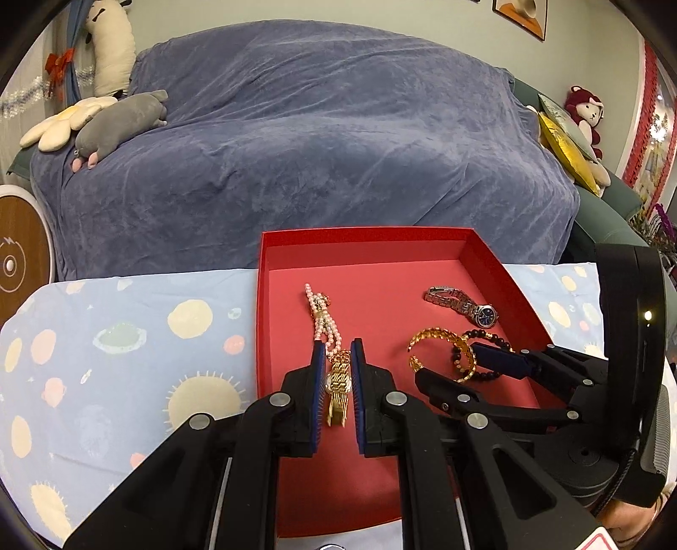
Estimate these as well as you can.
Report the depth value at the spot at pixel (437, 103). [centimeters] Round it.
Roughly 88 centimeters from the viewpoint.
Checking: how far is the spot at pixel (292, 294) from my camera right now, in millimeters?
Maybe 249 millimeters.
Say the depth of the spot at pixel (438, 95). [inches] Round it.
Close to 35 inches.
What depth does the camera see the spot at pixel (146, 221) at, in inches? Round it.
Maybe 24 inches.
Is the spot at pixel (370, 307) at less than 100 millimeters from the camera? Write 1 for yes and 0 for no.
0
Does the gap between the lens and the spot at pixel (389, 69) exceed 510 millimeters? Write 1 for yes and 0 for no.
1
